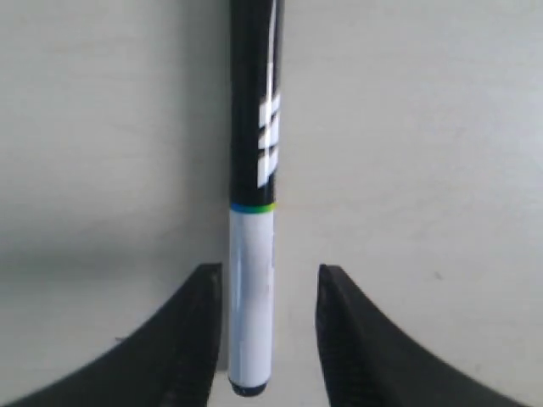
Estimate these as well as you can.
### Am I right that the marker at 252,297 is closer to the camera than point 399,365, or not? (Y/N)
N

### Am I right that point 244,150 is closer to the camera than point 518,159, or not? (Y/N)
Y

### Am I right that point 293,314 is closer to the camera than point 450,376, or not? (Y/N)
N

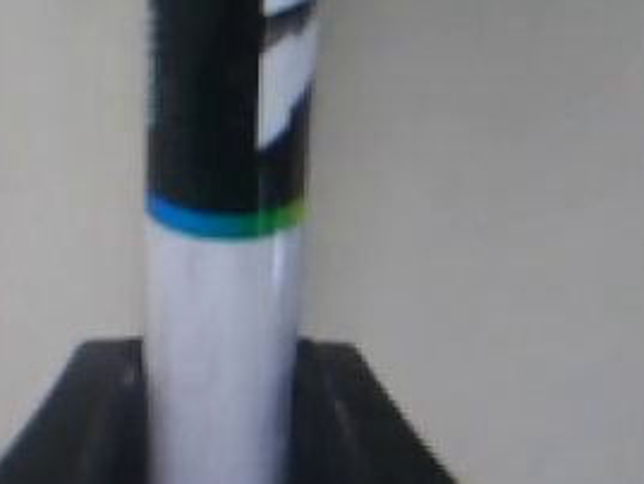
### Am I right that the marker at 233,75 is closer to the camera than point 635,358, or not? (Y/N)
Y

### Am I right that point 396,32 is closer to the camera than point 523,360, or not? (Y/N)
Y

### Am I right that point 101,300 is closer to the camera than point 202,159, or not? (Y/N)
N

